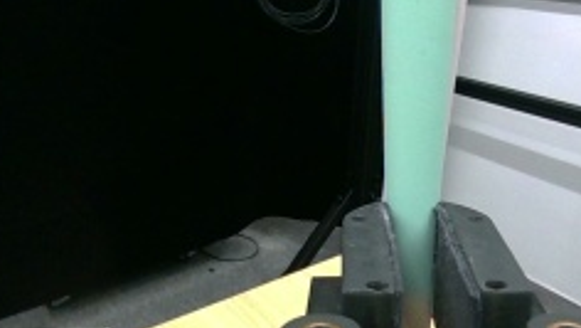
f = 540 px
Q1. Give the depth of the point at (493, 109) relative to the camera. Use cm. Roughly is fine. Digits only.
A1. 160

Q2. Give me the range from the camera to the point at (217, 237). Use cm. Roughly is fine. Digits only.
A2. 175

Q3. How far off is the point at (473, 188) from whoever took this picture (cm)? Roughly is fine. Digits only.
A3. 171

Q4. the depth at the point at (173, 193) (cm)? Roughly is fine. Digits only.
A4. 161

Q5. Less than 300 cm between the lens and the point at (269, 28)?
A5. Yes.

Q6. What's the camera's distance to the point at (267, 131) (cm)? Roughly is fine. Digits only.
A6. 174

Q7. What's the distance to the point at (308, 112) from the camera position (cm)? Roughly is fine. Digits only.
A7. 181

